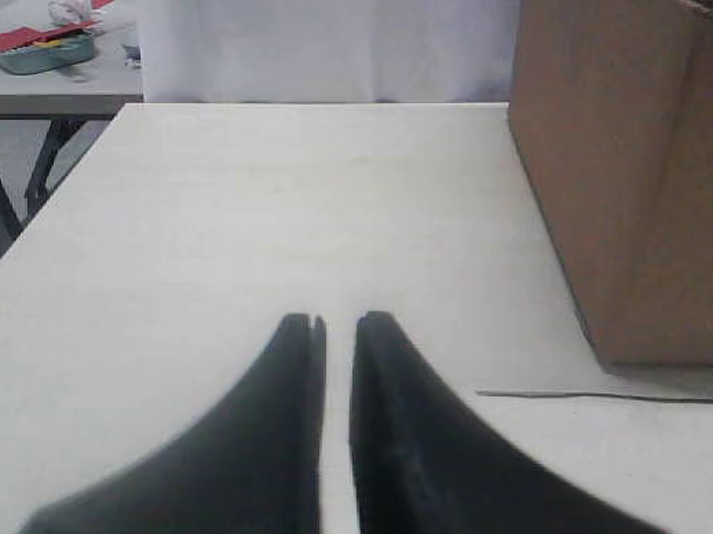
Operator: Tell me the distance between the camera and the plain box seen at (676, 187).
A. 288 mm B. 206 mm
Robot: A
Operator: Does the surface at (604, 354) or the surface at (171, 41) sit farther from the camera?
A. the surface at (171, 41) B. the surface at (604, 354)
Robot: A
Operator: Which is farther from the spot the photo was taken from, the surface at (65, 230) or the surface at (665, 167)?
A. the surface at (665, 167) B. the surface at (65, 230)
Robot: B
Operator: I'd like the distance from the camera to the surface at (567, 90).
A. 742 mm B. 409 mm C. 225 mm
Robot: B
Operator: Which of the surface at (631, 252) and the surface at (468, 55) is at the greater distance from the camera?
A. the surface at (468, 55) B. the surface at (631, 252)
Robot: A
Operator: Next, the distance between the surface at (604, 354) and the surface at (468, 55).
A. 379 mm B. 1776 mm C. 821 mm D. 3842 mm
Robot: A
Operator: Estimate the real-world distance between the plain box seen at (676, 187) and the surface at (65, 230).
A. 904 mm B. 415 mm
Robot: B
Operator: Can you estimate how far the surface at (665, 167) is from the surface at (567, 90)?
A. 245 mm B. 142 mm
Robot: B
